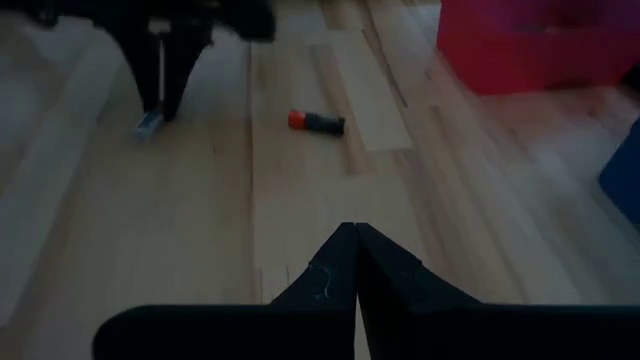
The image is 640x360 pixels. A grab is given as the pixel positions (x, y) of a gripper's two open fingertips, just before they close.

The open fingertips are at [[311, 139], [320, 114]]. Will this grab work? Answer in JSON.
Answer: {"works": true}

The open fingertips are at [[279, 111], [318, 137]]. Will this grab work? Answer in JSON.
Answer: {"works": false, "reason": "slips"}

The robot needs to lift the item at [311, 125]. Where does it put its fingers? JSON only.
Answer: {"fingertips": [[313, 150], [319, 105]]}

